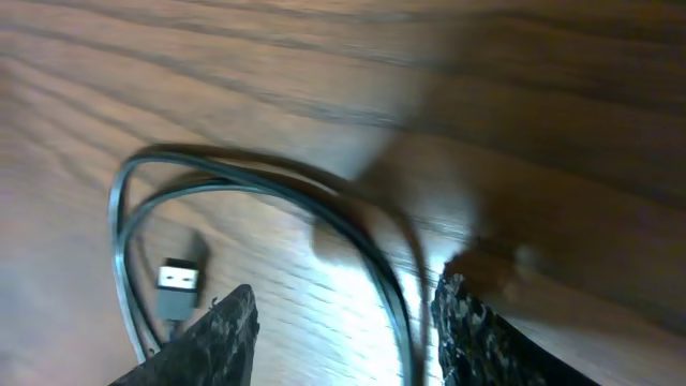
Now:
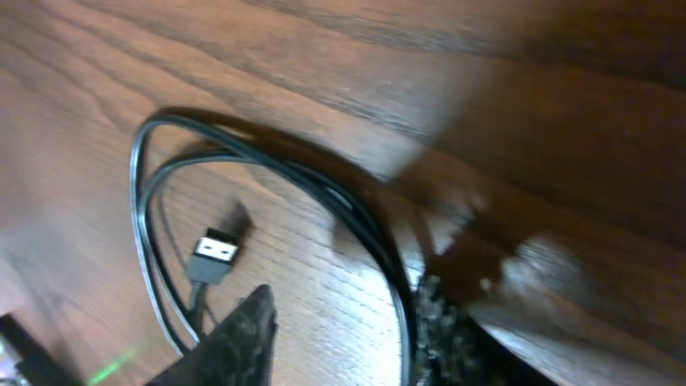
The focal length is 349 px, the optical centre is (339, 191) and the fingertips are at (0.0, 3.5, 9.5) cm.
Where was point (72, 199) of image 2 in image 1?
[34, 254]
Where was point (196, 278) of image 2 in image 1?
[168, 316]
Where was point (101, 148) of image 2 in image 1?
[65, 201]
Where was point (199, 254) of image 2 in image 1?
[163, 287]
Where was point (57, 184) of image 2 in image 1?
[17, 240]
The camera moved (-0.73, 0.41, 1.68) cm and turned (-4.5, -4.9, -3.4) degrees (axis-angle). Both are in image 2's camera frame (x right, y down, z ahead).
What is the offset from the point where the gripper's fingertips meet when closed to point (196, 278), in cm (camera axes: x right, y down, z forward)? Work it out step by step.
In image 1: (168, 316)
Lens distortion: small
Corrected for the turn = (168, 316) rotated by (4.5, 4.9, 3.4) degrees = (201, 273)
Parallax in x = 201 - 196 = 5 px, too small to triangulate
Depth ≈ 13.6 cm
Right of the camera = (x - centre x) * depth / focal length = (196 - 339) * 13.6 / 349 = -5.6 cm
Down from the camera = (y - centre y) * depth / focal length = (278 - 191) * 13.6 / 349 = 3.4 cm
Offset = (right, down, depth) - fingertips = (-5.6, 3.4, 13.6) - (0.0, 3.5, 9.5) = (-5.6, -0.1, 4.1) cm
Would the fingertips close on that exact spot? no
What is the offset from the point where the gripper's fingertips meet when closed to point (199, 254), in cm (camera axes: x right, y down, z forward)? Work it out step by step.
In image 1: (163, 287)
Lens distortion: small
Corrected for the turn = (163, 287) rotated by (4.5, 4.9, 3.4) degrees = (197, 246)
Parallax in y = 246 - 254 = -8 px, too small to triangulate
Depth ≈ 12.9 cm
Right of the camera = (x - centre x) * depth / focal length = (199 - 339) * 12.9 / 349 = -5.2 cm
Down from the camera = (y - centre y) * depth / focal length = (254 - 191) * 12.9 / 349 = 2.3 cm
Offset = (right, down, depth) - fingertips = (-5.2, 2.3, 12.9) - (0.0, 3.5, 9.5) = (-5.2, -1.2, 3.4) cm
Would the fingertips close on that exact spot? no
